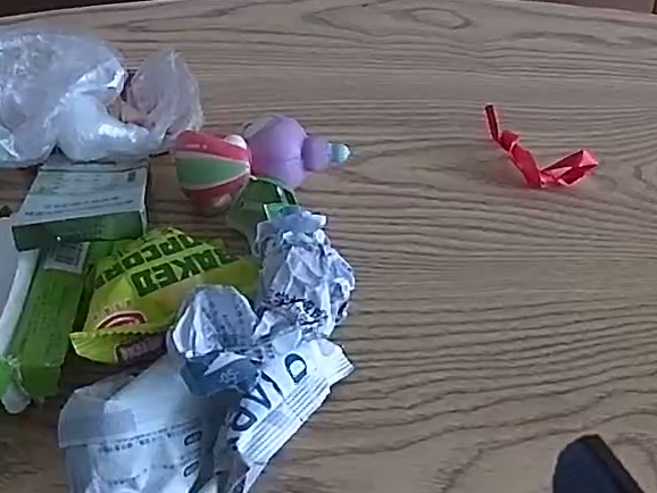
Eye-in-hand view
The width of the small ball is 3.6 cm.
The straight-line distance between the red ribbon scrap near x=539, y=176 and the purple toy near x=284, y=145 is 13.6 cm.
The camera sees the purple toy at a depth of 31.7 cm.
